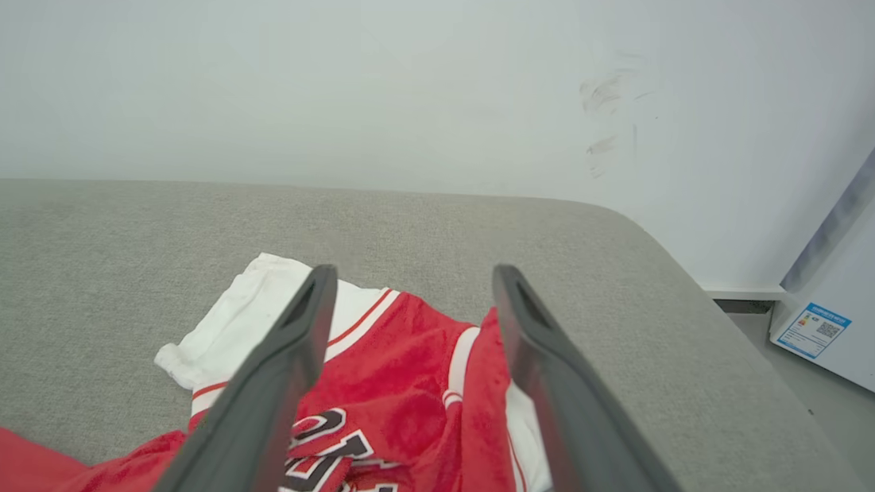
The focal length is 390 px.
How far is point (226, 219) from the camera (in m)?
0.409
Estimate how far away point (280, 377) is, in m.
0.074
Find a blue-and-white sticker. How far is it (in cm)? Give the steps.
Location: (813, 331)
Opposite edges: (791, 350), (830, 310)
Apparent size = √((830 − 791)² + (350 − 310)²) = 56 px
Physical size ≈ 10.0 cm
Distance from the camera = focal length × physical size / apparent size = 390 × 10.0 / 56 = 69.6 cm
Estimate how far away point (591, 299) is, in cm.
34.1
